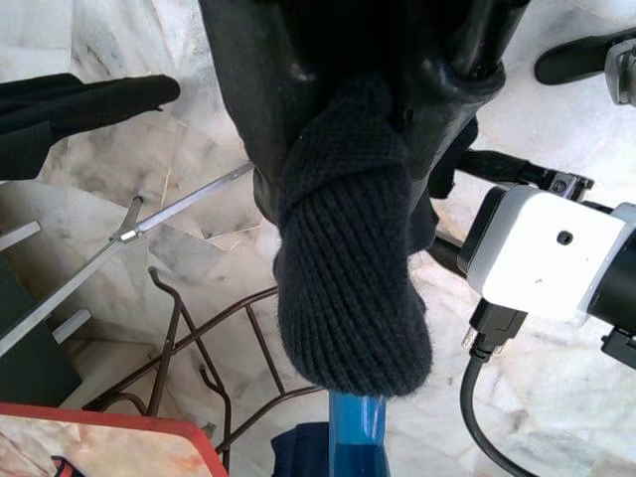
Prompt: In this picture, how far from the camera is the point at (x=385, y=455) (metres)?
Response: approx. 0.103 metres

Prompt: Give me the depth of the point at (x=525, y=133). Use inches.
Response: approx. 30.6 inches

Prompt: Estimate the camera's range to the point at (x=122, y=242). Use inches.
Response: approx. 31.8 inches

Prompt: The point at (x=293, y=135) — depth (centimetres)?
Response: approx. 6.3 centimetres

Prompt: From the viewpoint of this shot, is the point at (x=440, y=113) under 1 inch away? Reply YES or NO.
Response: NO

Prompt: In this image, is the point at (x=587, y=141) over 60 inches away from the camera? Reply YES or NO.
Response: NO

